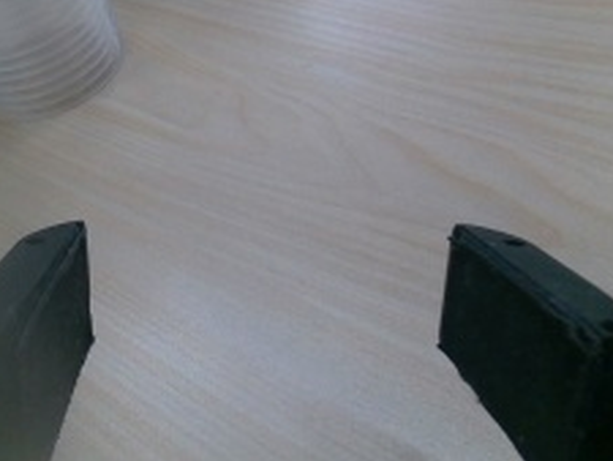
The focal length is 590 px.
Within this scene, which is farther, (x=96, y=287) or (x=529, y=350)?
(x=96, y=287)

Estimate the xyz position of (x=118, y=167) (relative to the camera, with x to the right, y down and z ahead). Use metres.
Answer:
(-0.070, -0.023, 0.211)

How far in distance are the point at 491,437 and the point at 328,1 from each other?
0.189 meters

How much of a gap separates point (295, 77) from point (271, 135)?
3.2cm

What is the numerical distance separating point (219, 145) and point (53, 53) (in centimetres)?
7.6

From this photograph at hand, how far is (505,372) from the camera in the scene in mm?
91

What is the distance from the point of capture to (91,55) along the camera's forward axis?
230 mm

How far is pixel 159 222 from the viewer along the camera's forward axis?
194mm

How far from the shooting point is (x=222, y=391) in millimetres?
157

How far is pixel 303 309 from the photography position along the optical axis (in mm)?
170

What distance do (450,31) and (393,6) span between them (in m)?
0.028

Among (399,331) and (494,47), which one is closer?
(399,331)

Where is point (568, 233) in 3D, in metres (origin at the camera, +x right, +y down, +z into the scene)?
(0.072, 0.001, 0.179)

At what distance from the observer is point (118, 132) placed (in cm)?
22.3

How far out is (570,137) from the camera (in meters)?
0.200

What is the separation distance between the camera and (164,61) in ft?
0.811

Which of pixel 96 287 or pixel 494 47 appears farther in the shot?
pixel 494 47
